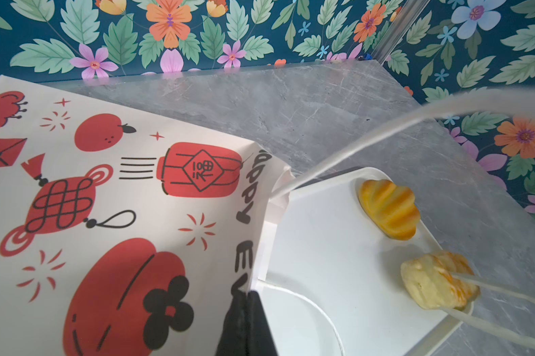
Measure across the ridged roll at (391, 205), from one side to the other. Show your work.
Physical size ≈ 6.6 cm
Edges: (374, 222), (409, 189)
Size in pixels = √((409 − 374)² + (222 − 189)²) = 48 px
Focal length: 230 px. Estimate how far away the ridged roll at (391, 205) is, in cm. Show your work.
Depth = focal length × physical size ÷ size in pixels = 230 × 6.6 ÷ 48 = 31.6 cm
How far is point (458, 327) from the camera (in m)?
0.29
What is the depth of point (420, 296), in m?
0.26
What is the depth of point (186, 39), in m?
0.40
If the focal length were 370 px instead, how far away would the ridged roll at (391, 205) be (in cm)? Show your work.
Depth = focal length × physical size ÷ size in pixels = 370 × 6.6 ÷ 48 = 50.9 cm
